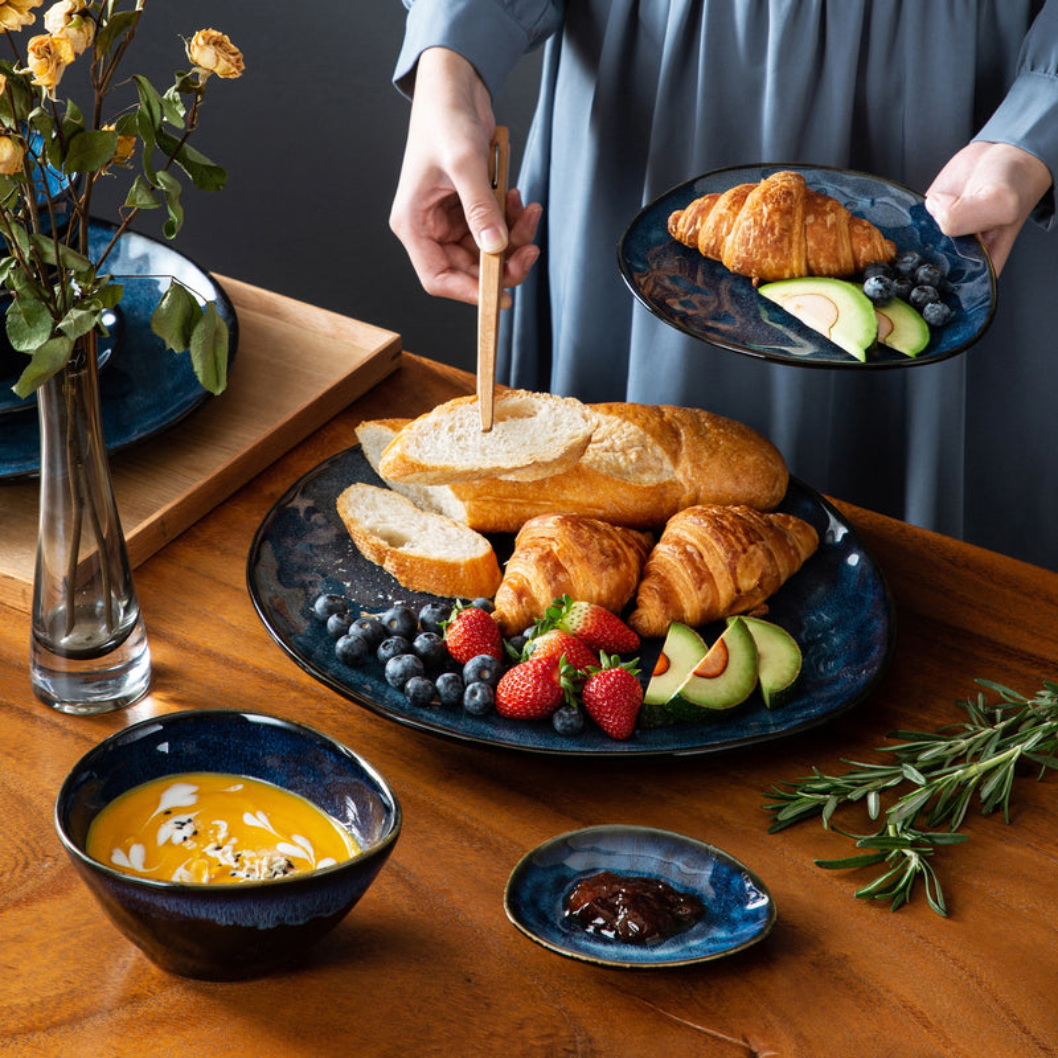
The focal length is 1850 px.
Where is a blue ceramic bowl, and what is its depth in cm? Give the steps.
Location: (244, 906)
Opposite edges: (58, 835), (392, 848)
Size in pixels = √((392 - 58)² + (848 - 835)²) = 334 px
Physical size ≈ 13.9 cm
Depth = focal length × physical size / size in pixels = 1850 × 13.9 / 334 = 77.0 cm
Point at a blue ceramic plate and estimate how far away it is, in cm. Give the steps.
Location: (803, 606)
Opposite edges: (253, 595), (888, 659)
Size in pixels = √((888 - 253)² + (659 - 595)²) = 638 px
Physical size ≈ 33.7 cm
Depth = focal length × physical size / size in pixels = 1850 × 33.7 / 638 = 97.7 cm
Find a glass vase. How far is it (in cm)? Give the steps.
Location: (82, 558)
Opposite edges: (80, 339), (93, 712)
Size in pixels = √((93 - 80)² + (712 - 339)²) = 373 px
Physical size ≈ 17.7 cm
Depth = focal length × physical size / size in pixels = 1850 × 17.7 / 373 = 87.8 cm
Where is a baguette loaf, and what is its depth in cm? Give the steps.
Location: (614, 474)
Opposite edges: (392, 486), (780, 462)
Size in pixels = √((780 - 392)² + (486 - 462)²) = 389 px
Physical size ≈ 22.3 cm
Depth = focal length × physical size / size in pixels = 1850 × 22.3 / 389 = 106.1 cm
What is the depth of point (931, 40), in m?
1.149
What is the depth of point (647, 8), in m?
1.203
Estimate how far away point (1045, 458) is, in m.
1.336
